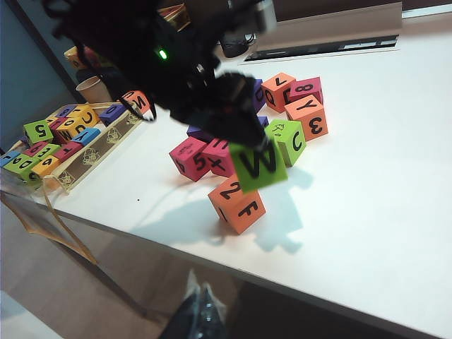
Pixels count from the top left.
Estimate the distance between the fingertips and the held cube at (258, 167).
248 mm away.
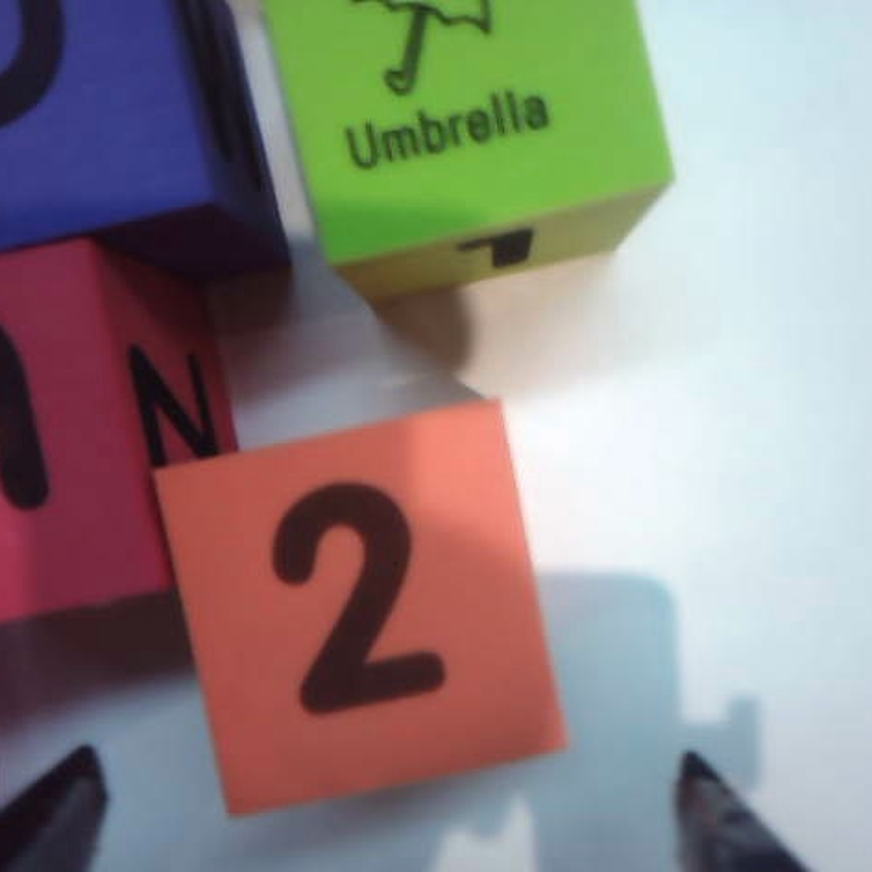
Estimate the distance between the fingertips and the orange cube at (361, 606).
28 mm away.
